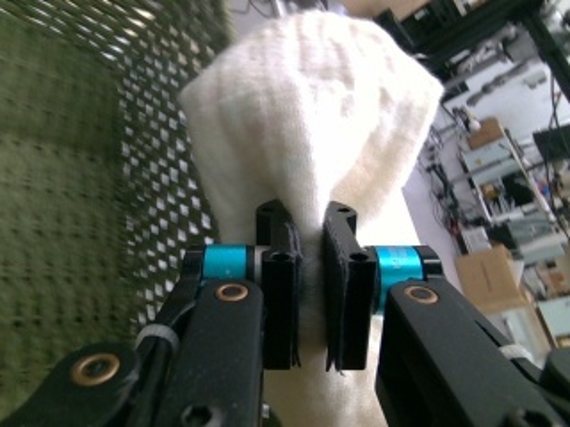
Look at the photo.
Input: What distance separates the spot at pixel 353,356 from the camera? Tell me briefly.
Output: Relative to the camera, the spot at pixel 353,356 sits at a depth of 8 centimetres.
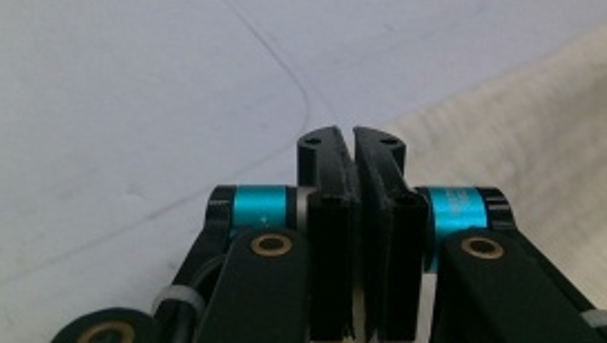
Input: What distance separates the spot at pixel 411,43 from the camera? Tell me briefly.
Output: Relative to the camera, the spot at pixel 411,43 sits at a depth of 22 centimetres.
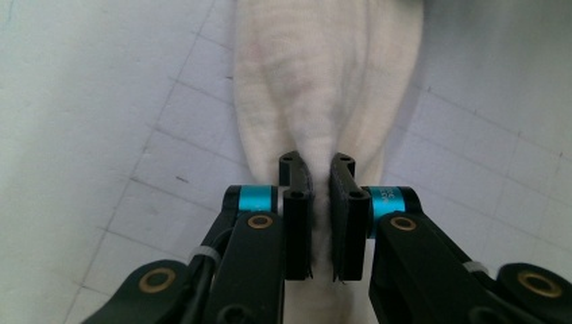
Input: What distance separates the spot at pixel 443,120 from the camera? Tell me briefly.
Output: Relative to the camera, the spot at pixel 443,120 sits at a depth of 13 centimetres.
